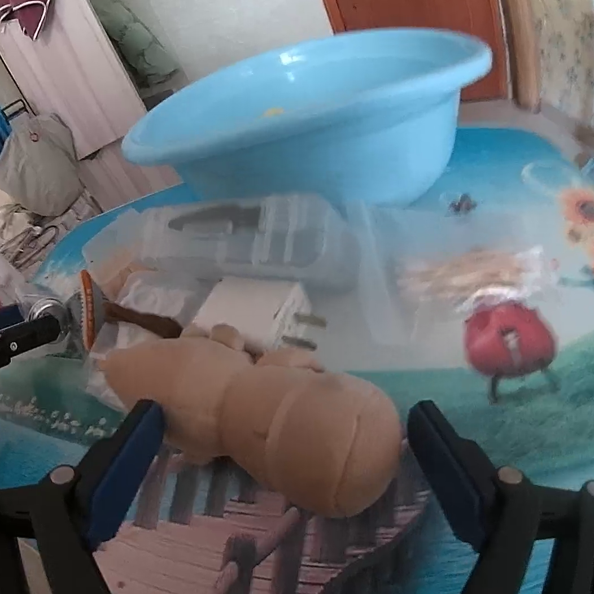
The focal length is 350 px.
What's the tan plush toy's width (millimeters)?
About 41 mm.
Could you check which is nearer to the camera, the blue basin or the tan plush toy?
The tan plush toy.
